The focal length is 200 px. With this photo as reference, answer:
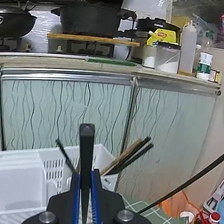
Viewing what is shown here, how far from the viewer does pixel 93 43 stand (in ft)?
2.950

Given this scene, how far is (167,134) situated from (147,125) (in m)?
0.116

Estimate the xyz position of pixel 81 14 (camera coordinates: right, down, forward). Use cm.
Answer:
(-12.0, -42.5, 79.2)

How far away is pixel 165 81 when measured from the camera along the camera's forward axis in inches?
28.69

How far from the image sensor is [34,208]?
29.9 cm

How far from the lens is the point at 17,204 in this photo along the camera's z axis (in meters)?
0.294

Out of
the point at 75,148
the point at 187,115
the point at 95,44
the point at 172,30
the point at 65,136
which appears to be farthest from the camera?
the point at 172,30

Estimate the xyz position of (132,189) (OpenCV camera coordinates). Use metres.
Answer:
(0.097, 0.346, 0.853)

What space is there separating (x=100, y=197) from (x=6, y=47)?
91.8 cm

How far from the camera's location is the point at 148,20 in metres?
0.988

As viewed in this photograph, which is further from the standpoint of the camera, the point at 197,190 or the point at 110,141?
the point at 197,190

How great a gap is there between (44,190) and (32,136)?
0.394m

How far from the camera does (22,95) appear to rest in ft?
1.967

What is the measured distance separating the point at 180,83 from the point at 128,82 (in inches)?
8.75

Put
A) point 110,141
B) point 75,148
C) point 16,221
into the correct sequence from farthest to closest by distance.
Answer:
point 110,141
point 75,148
point 16,221

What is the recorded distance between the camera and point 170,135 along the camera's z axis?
81.4cm

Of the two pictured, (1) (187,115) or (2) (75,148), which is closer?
(2) (75,148)

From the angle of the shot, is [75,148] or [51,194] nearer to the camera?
[51,194]

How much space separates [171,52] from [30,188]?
724 millimetres

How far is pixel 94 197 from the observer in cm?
8.9

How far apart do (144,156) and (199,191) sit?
1.316 ft

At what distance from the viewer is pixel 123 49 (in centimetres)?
120.8

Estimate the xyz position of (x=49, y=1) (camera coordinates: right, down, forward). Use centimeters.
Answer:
(-33.1, -64.4, 98.7)
